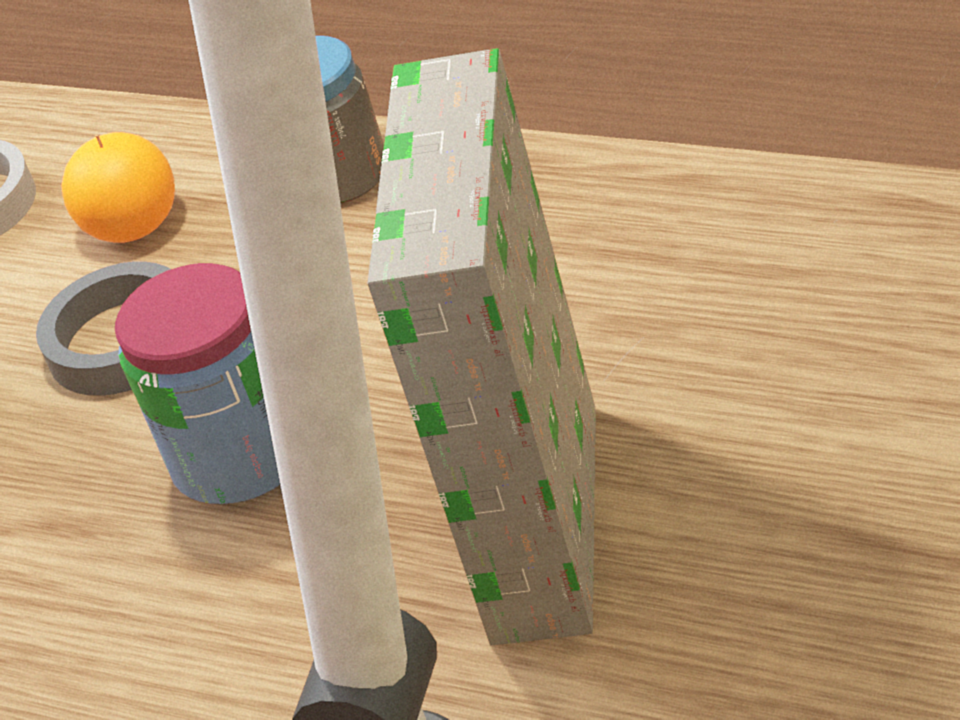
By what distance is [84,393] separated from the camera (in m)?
1.519

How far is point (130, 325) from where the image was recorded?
1.364 m

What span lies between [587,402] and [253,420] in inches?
7.51

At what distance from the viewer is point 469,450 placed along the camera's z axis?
3.896 ft

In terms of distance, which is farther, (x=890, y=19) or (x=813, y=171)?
(x=890, y=19)

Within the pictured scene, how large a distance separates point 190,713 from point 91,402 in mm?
283

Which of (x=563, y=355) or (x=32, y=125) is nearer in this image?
(x=563, y=355)

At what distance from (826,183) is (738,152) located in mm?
70

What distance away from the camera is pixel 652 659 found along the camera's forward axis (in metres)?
1.254

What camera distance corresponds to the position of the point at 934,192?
147.8 centimetres

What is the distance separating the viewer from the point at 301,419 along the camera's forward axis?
3.285 feet

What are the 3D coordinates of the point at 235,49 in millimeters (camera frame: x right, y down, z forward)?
(-88, -112, 869)

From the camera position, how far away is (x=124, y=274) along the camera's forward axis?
1563 mm

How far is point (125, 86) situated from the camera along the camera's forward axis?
2.908m

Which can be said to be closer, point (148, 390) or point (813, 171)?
point (148, 390)

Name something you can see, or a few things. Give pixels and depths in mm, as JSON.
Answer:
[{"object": "box", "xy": [487, 345], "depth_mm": 1140}]

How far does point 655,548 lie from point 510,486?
140 mm

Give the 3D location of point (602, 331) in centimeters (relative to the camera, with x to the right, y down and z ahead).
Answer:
(7.4, -1.7, 145.3)
